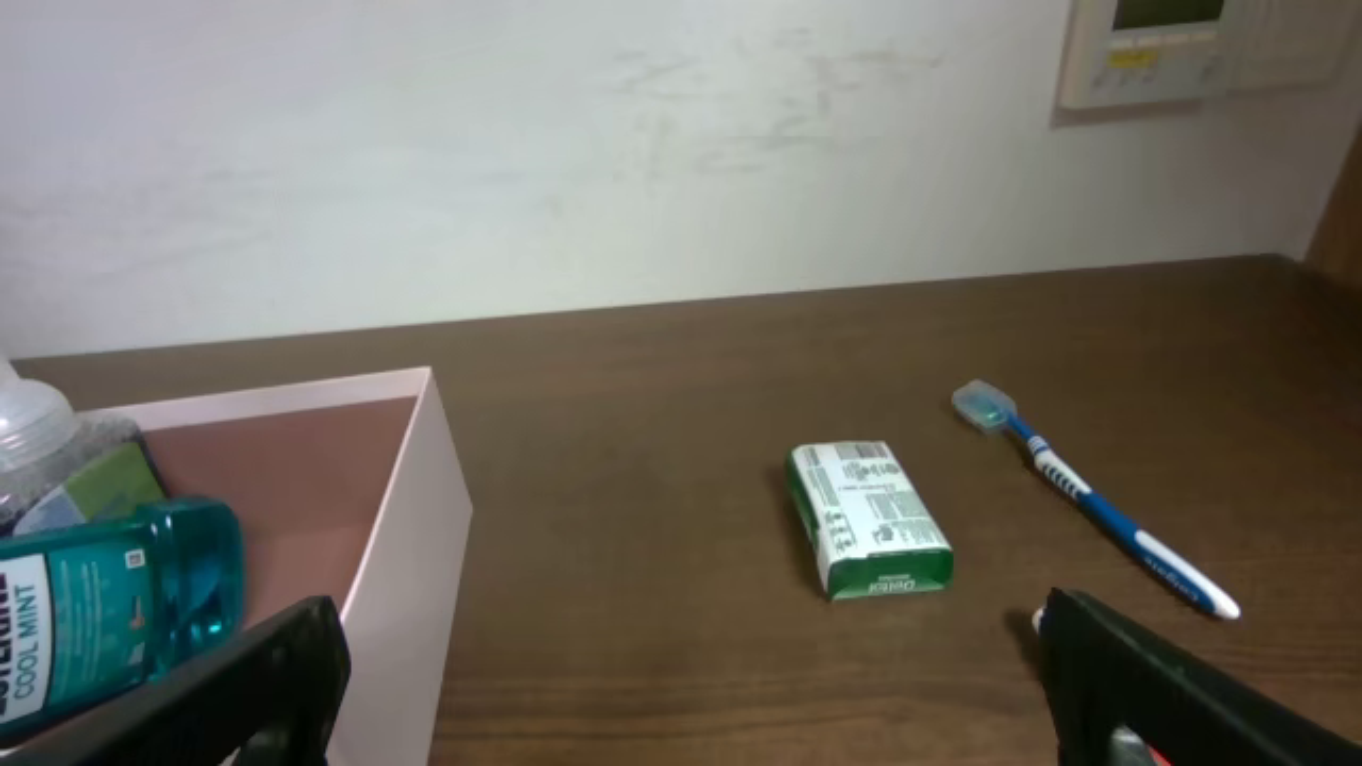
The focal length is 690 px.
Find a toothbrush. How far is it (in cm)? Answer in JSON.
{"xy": [986, 405], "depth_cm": 42.1}
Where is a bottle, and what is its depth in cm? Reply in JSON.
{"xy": [120, 588], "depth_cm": 26.6}
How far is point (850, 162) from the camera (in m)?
0.580
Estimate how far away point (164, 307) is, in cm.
61.4
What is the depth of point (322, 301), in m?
0.617
